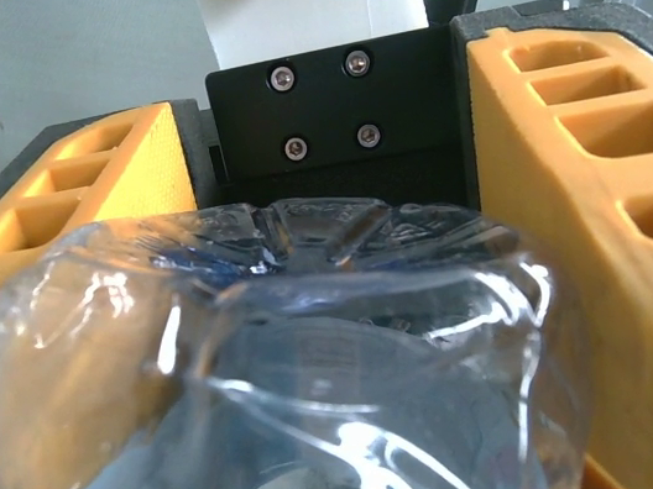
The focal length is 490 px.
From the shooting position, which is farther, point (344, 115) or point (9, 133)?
point (9, 133)

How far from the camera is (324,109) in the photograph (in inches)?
4.05

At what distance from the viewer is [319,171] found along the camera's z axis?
0.355ft

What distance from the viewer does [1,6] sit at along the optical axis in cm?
61.1

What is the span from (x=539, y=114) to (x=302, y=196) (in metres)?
0.064

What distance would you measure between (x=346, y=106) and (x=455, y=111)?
0.073 ft

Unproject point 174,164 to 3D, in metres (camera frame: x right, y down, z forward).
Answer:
(-0.027, -0.014, 0.086)

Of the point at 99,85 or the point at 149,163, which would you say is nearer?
the point at 149,163

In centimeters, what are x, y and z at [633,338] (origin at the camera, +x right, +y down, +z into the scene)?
(2.2, 0.7, 3.5)

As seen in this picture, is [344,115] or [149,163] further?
[344,115]

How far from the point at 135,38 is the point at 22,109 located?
0.192 meters

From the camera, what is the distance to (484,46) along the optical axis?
0.073 metres

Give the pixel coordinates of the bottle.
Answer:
(285, 372)

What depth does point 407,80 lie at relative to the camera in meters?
0.100

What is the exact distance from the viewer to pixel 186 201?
0.090 m

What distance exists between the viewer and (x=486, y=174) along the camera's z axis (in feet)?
0.234

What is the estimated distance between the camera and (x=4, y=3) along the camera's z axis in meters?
0.610

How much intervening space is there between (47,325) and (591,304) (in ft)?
0.155
